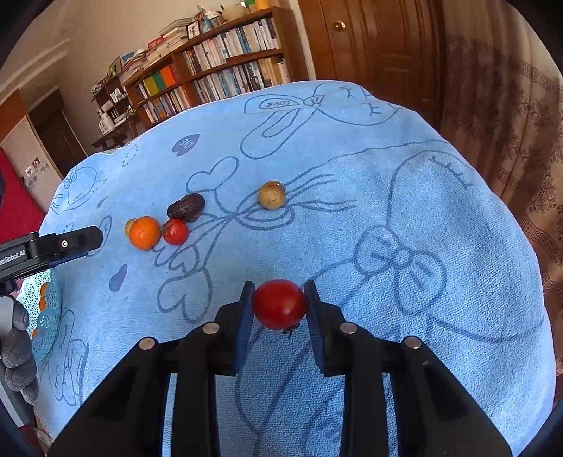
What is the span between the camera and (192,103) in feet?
4.43

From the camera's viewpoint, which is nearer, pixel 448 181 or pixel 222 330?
pixel 222 330

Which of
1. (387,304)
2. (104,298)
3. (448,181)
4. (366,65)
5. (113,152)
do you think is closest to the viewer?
(387,304)

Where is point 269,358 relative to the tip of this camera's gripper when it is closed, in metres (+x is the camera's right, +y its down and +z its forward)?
(-0.007, 0.046, -0.006)

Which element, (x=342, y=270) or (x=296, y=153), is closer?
(x=342, y=270)

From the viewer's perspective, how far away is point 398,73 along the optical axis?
0.85 meters

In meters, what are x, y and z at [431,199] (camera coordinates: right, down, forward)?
(0.129, -0.027, 0.149)

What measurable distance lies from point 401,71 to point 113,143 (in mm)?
3463

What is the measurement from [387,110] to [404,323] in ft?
0.96

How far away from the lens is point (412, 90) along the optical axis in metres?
0.88

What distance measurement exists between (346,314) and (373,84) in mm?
1366

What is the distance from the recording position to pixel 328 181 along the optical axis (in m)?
0.21

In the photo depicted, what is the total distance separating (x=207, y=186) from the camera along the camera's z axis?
0.25m

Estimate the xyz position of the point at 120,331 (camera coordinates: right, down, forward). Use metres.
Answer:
(-0.158, 0.099, 0.155)

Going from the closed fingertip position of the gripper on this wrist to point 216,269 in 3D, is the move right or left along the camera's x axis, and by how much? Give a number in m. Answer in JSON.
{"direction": "left", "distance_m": 0.054}

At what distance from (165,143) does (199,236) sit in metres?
0.33

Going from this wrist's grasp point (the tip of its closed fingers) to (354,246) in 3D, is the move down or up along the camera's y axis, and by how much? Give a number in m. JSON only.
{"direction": "up", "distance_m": 0.025}

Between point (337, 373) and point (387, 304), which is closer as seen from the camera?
point (337, 373)

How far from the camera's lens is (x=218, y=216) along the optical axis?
8.58 inches

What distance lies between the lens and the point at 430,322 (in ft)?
0.33

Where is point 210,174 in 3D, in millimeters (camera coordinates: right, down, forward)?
(-91, -76, 270)

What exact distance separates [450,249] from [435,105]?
1.34 metres

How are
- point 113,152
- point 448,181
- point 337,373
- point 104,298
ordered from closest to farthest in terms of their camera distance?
point 337,373
point 448,181
point 104,298
point 113,152

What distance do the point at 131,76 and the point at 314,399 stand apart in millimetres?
2281

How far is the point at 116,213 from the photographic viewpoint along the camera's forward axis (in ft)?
0.93

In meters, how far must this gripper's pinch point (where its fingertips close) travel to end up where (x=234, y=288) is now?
0.05

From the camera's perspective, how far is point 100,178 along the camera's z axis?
42.8 centimetres
